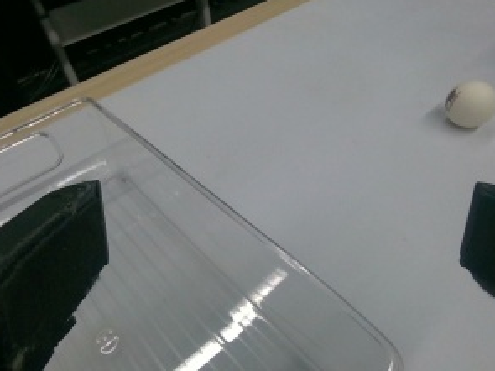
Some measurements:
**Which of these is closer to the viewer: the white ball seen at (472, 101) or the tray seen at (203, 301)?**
the tray

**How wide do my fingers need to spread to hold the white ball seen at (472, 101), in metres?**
roughly 0.04 metres

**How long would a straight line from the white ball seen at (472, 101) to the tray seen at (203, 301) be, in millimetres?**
roughly 266 millimetres

